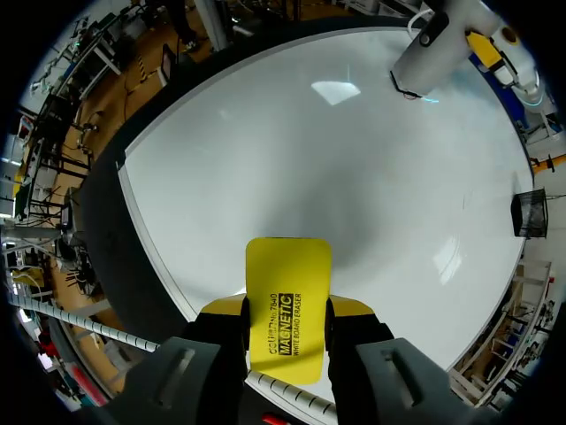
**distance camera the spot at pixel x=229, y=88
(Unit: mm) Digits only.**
172

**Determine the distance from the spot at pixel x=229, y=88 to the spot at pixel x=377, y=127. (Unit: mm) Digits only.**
172

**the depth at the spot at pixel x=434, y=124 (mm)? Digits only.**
166

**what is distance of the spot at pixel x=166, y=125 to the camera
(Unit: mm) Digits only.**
171

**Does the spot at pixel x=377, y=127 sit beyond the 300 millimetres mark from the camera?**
No.

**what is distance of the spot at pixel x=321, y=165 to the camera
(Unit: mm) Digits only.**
164

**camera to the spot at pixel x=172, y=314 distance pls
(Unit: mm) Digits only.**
157

